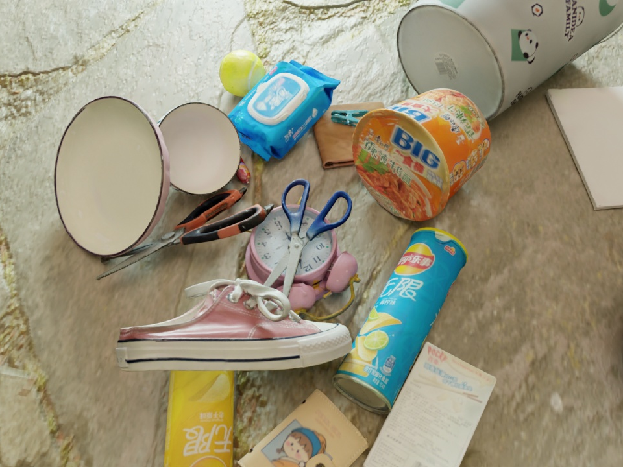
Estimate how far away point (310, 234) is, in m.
0.67
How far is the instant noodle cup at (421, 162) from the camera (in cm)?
74.8
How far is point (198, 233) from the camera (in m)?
0.71
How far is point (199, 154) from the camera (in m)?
0.74
